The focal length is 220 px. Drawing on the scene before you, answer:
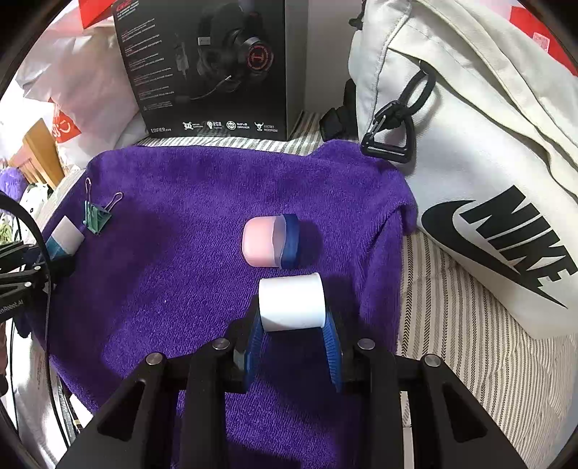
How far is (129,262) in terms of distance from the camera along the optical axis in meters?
0.14

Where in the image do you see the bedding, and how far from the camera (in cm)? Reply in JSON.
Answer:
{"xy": [470, 343], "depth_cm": 11.2}

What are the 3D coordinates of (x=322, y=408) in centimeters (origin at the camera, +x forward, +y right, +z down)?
(9.5, 1.5, 8.7)

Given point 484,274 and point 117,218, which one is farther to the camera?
point 117,218

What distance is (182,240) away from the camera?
0.15 meters

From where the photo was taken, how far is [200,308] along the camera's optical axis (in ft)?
0.41

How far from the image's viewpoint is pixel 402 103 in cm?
9.0

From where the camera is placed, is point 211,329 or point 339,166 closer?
point 211,329

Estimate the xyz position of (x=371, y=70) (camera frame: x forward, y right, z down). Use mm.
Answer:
(100, 48, -110)

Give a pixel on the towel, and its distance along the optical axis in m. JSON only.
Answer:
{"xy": [181, 289], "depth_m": 0.132}

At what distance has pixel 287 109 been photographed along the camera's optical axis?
7.58 inches

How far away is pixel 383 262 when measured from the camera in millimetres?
114

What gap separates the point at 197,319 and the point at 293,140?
0.20m

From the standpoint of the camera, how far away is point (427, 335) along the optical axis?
11.9 cm

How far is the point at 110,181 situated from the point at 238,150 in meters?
0.17

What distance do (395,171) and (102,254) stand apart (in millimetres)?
244

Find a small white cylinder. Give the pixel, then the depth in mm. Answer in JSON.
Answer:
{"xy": [291, 303], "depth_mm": 103}

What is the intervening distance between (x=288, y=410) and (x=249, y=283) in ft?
0.26

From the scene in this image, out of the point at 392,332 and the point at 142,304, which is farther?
the point at 142,304

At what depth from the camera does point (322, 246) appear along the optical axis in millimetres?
146
